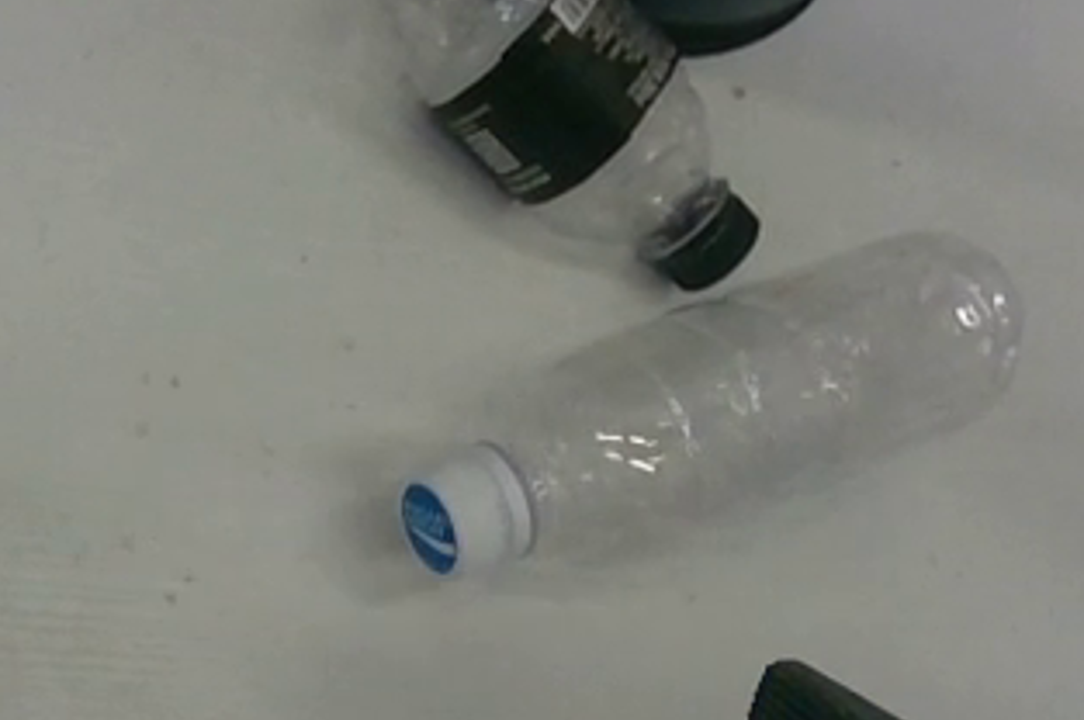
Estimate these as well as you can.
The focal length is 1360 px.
the black label span across:
4.1 centimeters
the black label estimated length:
6.0 centimeters
